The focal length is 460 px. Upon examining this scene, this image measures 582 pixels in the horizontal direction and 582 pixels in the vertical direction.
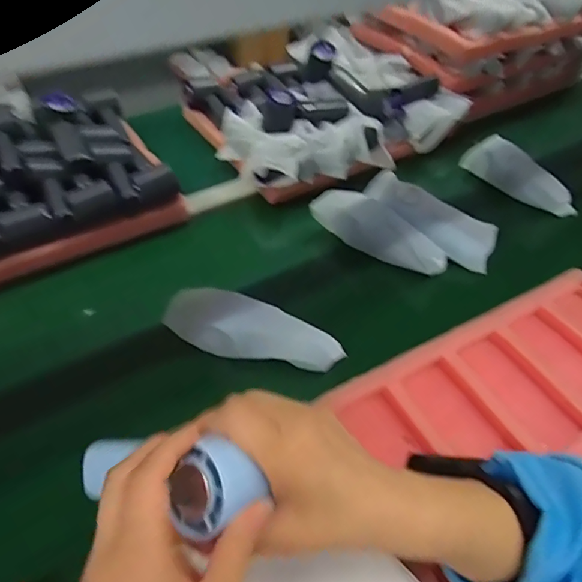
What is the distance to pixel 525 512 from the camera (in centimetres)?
31.5

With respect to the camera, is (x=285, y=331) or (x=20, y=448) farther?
(x=20, y=448)

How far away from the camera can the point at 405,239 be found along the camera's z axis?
63.9 centimetres

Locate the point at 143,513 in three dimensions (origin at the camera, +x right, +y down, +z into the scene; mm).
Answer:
(-70, 106, 218)

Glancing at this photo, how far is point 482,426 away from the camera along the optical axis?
47.8cm

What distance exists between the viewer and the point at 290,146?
0.713 m

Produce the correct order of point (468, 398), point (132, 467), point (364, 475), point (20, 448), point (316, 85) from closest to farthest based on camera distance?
1. point (132, 467)
2. point (364, 475)
3. point (468, 398)
4. point (20, 448)
5. point (316, 85)

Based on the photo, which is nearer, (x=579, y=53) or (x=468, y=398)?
(x=468, y=398)

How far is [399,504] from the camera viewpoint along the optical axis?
0.272 meters

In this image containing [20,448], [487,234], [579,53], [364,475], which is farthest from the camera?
[579,53]

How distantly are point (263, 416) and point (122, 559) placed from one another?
10.2cm

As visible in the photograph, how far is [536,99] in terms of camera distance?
3.238 ft

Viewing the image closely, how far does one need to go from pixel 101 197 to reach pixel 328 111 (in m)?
0.408

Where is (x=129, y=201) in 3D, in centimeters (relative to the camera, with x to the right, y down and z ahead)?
(-22.8, -12.6, 64.9)

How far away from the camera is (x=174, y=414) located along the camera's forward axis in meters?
0.565

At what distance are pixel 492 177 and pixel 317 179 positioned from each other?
0.306 m

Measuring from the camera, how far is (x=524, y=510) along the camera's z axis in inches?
12.43

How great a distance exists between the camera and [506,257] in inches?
33.53

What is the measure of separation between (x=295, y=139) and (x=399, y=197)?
0.190 metres

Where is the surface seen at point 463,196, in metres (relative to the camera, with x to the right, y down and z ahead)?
(0.314, -0.172, 0.837)

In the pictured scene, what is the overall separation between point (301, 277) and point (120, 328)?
0.319m

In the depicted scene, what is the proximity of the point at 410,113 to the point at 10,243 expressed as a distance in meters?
0.658

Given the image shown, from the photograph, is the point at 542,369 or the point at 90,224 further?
the point at 90,224
